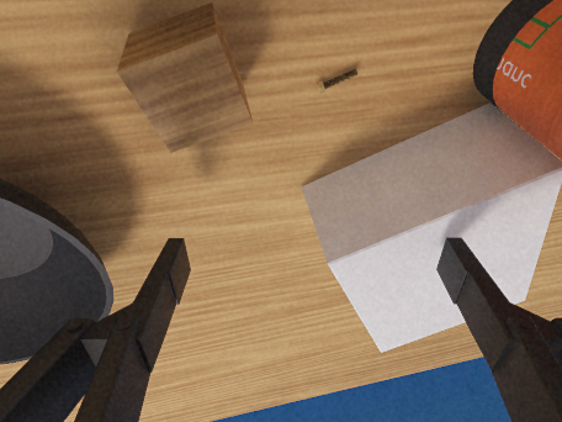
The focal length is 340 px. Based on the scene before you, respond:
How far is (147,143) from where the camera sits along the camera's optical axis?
0.149 metres

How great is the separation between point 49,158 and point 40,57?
4.3cm

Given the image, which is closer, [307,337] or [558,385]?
[558,385]

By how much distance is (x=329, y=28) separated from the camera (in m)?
0.129

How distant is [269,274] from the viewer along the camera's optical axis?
0.237m

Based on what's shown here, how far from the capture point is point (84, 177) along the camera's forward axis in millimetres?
155

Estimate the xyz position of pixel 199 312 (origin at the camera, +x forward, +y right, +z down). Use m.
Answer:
(0.255, -0.060, 0.075)

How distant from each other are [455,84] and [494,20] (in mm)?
28

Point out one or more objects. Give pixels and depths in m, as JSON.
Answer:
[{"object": "bolt", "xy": [337, 80], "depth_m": 0.141}, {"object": "cube", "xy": [185, 78], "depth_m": 0.102}, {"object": "box", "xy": [428, 202], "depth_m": 0.146}]

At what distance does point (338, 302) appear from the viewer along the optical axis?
28.6 cm

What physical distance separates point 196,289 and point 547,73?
214mm

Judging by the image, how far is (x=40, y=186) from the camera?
0.155m

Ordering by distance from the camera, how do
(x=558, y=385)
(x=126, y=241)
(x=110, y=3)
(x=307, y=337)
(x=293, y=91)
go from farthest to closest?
(x=307, y=337) → (x=126, y=241) → (x=293, y=91) → (x=110, y=3) → (x=558, y=385)

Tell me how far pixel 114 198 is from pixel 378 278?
0.132m

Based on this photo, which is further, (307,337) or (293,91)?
(307,337)

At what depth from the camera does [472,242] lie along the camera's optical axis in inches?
6.22

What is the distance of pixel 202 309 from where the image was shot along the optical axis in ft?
0.827

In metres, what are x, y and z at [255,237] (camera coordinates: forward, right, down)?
(0.206, -0.015, 0.016)
